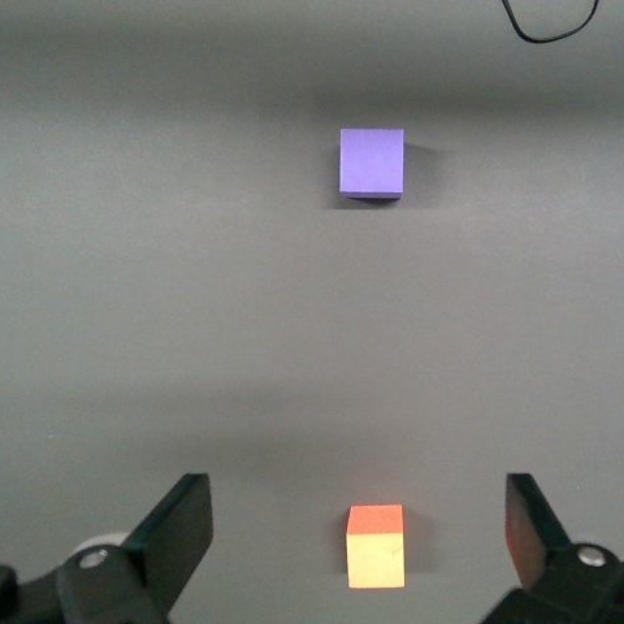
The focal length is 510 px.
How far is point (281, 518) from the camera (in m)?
0.587
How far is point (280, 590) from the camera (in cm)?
60.0
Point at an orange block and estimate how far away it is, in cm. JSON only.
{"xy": [376, 525], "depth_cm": 55.3}
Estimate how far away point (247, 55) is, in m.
0.523
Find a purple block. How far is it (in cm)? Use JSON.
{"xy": [371, 150], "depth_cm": 47.9}
